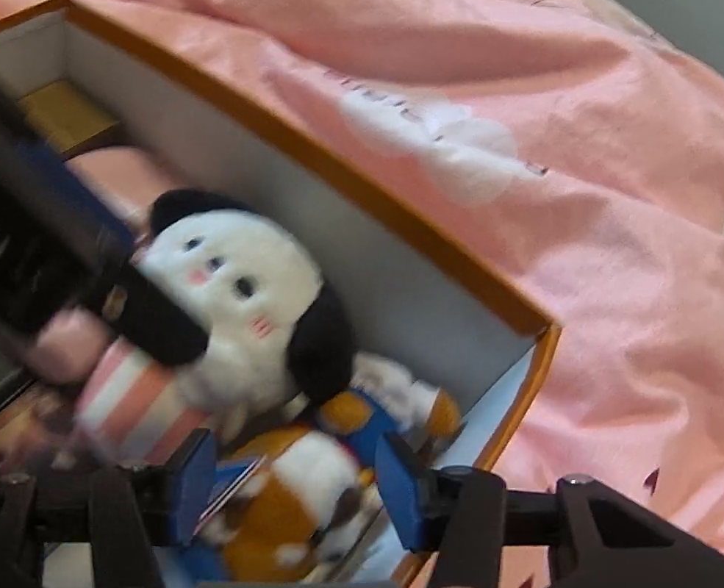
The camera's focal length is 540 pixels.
the camera and the spot at pixel (220, 549) less than 10 cm apart?

No.

Which one's further back, the spot at pixel (23, 237) or the spot at pixel (315, 6)?

The spot at pixel (315, 6) is farther.

Estimate the camera's range to the spot at pixel (233, 62).

Somewhere near 36.5 cm.

what is the distance from camera to the spot at pixel (527, 439) minus the distance to the spot at pixel (104, 572)

By about 23.0 cm.

